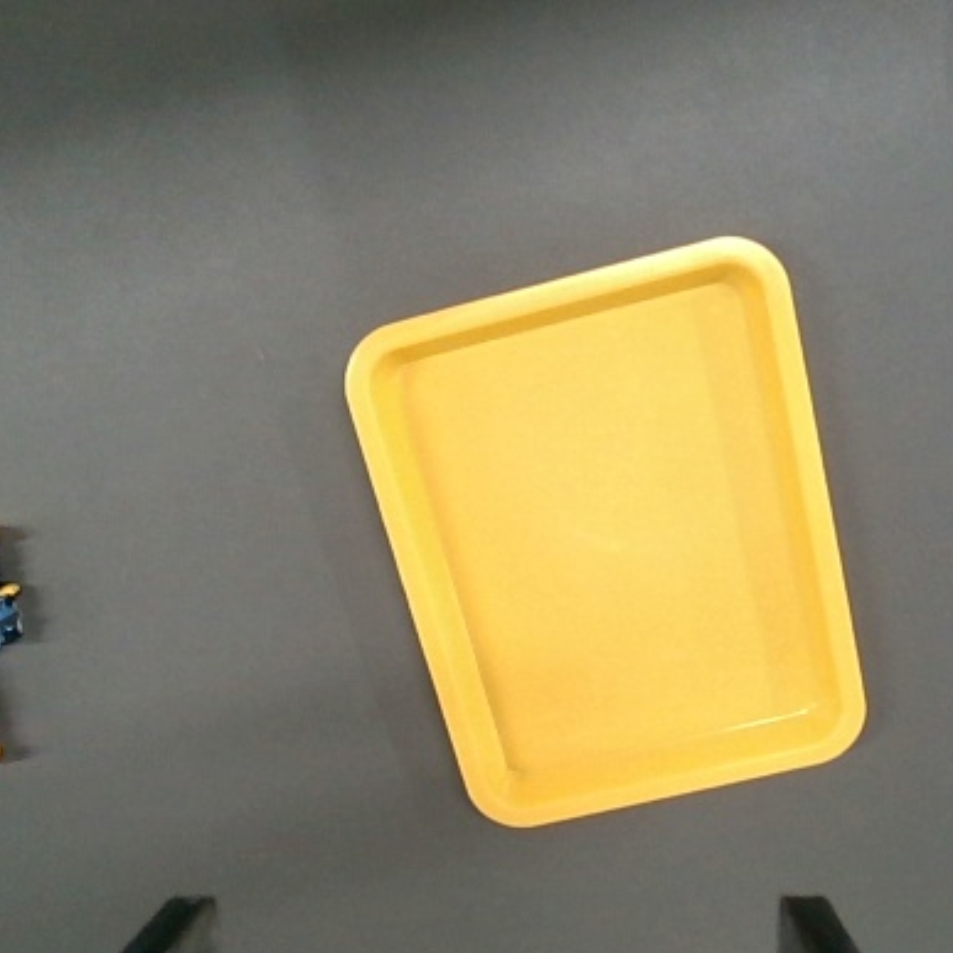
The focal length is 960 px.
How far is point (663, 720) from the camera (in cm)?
64.8
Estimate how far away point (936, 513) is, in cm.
60.5
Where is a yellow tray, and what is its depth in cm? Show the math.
Location: (594, 454)
Opposite edges: (552, 281), (684, 791)
Span in pixels = √((684 − 552)² + (791 − 281)²) = 527 px
Physical span ≈ 33.6 cm
Distance from the camera = focal length × physical span / span in pixels = 960 × 33.6 / 527 = 61.2 cm
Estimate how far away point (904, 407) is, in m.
0.588
